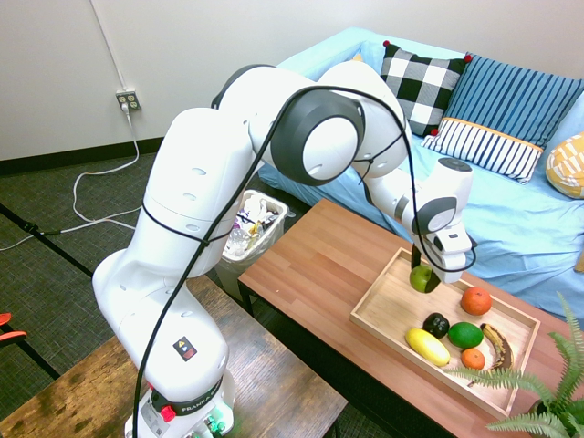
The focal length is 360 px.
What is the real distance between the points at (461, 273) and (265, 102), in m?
0.597
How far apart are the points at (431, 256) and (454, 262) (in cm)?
7.5
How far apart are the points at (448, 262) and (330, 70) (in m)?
0.490
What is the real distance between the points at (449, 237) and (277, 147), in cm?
52.6
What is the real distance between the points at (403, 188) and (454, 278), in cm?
24.1
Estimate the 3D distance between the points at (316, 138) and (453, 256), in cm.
52.9
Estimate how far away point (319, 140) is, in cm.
36.3
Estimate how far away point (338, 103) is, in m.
0.374
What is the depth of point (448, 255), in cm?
75.4
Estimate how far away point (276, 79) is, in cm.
40.6
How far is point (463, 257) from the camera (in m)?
0.756
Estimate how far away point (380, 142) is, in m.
0.488
